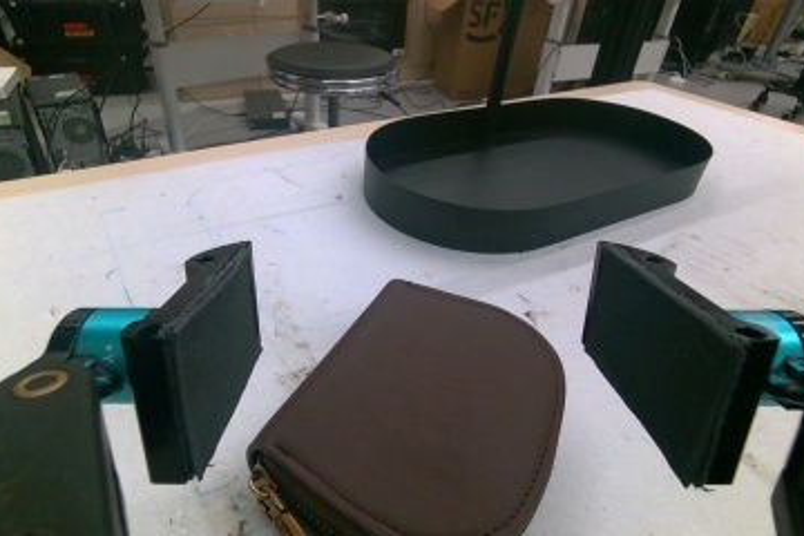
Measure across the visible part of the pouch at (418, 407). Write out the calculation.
Physical size ≈ 9.6 cm
Edge pixels: (280, 407), (563, 407)
Apparent size = 563 - 280 = 283 px
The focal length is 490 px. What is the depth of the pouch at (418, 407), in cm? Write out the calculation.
Distance from the camera = focal length · physical size / apparent size = 490 · 9.6 / 283 = 16.6 cm
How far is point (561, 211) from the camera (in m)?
0.293
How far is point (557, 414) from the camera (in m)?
0.164
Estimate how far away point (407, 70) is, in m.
2.916
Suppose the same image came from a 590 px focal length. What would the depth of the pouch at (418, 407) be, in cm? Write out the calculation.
Distance from the camera = focal length · physical size / apparent size = 590 · 9.6 / 283 = 20.0 cm
